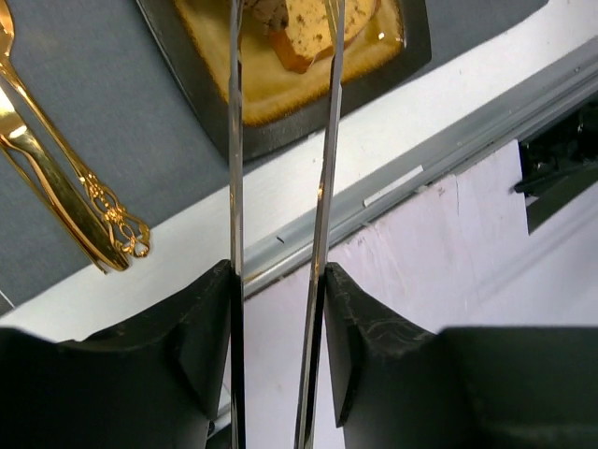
<question>how far ahead of the gripper tips is the bread at x=304, y=42 along its axis
In cm, please. No need to be exact. Write numbers in words.</question>
<answer>seventeen centimetres</answer>
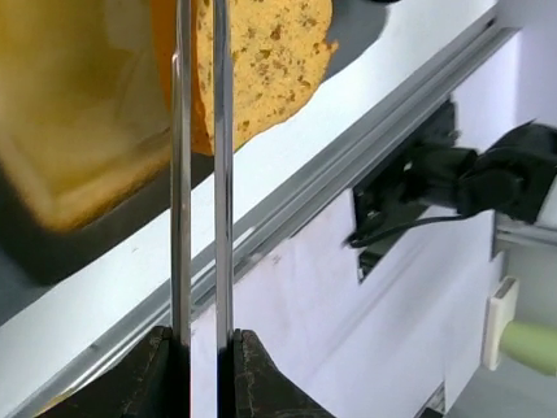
<question>how far ahead of the gripper tips is the bread at x=279, y=4 along its axis
In cm, please. No need to be exact. Write numbers in words.</question>
<answer>thirteen centimetres</answer>
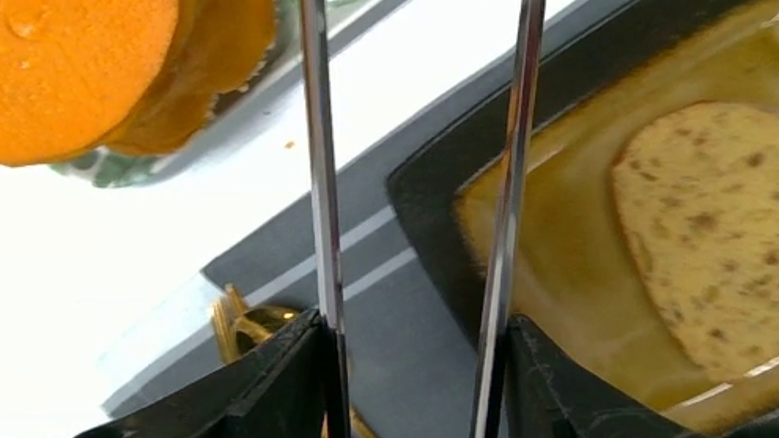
<question>how far ahead of the gripper tips is the bread at x=735, y=211 along its axis
In cm, please. No need to be exact. Write numbers in words.</question>
<answer>eight centimetres</answer>
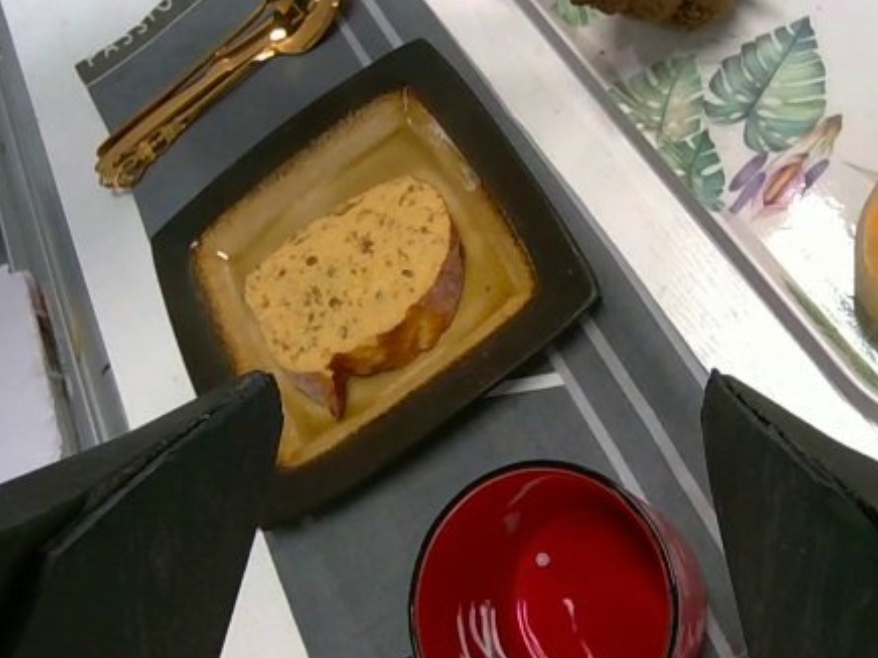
<question>how far ahead of the gripper tips is the bread at x=359, y=292 along its axis
In cm, please. No need to be exact. Write numbers in words.</question>
<answer>sixteen centimetres</answer>
